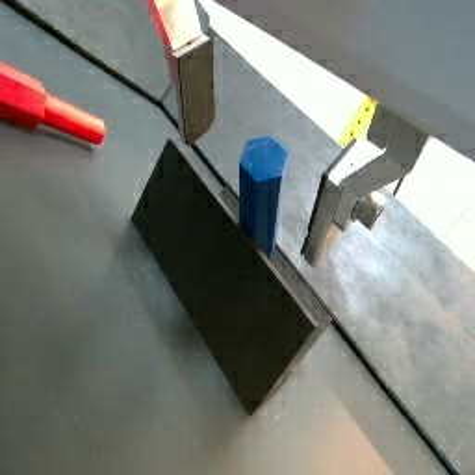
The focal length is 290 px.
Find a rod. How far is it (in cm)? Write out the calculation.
Location: (262, 190)
Endpoints: (239, 192), (278, 198)
Apparent size = sqrt((278 - 239)^2 + (198 - 192)^2) = 39 px
Actual size: about 1.9 cm
Depth = focal length * actual size / apparent size = 290 * 1.9 / 39 = 14.1 cm
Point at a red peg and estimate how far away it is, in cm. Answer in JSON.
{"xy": [51, 106], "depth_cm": 18.3}
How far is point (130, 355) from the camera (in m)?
0.12
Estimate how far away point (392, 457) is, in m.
0.22
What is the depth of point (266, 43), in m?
0.63
